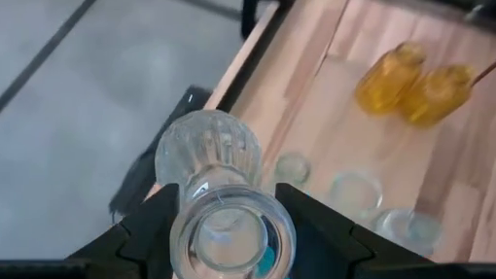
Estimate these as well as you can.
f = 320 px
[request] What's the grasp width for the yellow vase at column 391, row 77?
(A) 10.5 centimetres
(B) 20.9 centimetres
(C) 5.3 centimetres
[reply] C
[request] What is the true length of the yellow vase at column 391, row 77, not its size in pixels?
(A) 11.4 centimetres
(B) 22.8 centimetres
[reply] A
